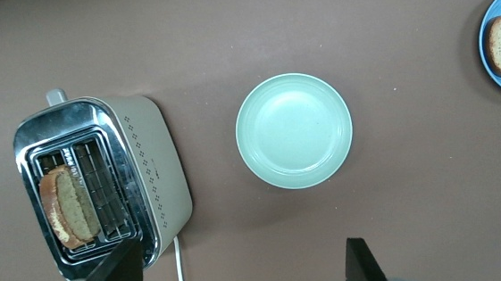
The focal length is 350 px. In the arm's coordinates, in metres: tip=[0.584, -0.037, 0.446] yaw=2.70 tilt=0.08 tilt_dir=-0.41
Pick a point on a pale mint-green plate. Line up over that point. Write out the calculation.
Pale mint-green plate: pixel (295, 119)
Spot straight below the gripper: (282, 126)
Offset right in the picture ~ 0.022 m
Offset up in the picture ~ 0.012 m
Picture right, in the arm's axes = (cos(yaw), sin(yaw)) = (cos(2.70), sin(2.70)) = (-0.904, 0.427)
Picture up, in the arm's axes = (-sin(yaw), cos(yaw)) = (-0.427, -0.904)
Move = offset right * picture right + offset up * picture up = 0.022 * (-0.904, 0.427) + 0.012 * (-0.427, -0.904) = (-0.025, -0.001) m
Goal = tip + move = (0.584, -0.037) + (-0.025, -0.001) = (0.559, -0.038) m
Distance to move = sqrt((-0.025)**2 + (-0.001)**2) = 0.025 m
Lined up before the move (within 0.02 m)? 0.025 >= 0.02, so no
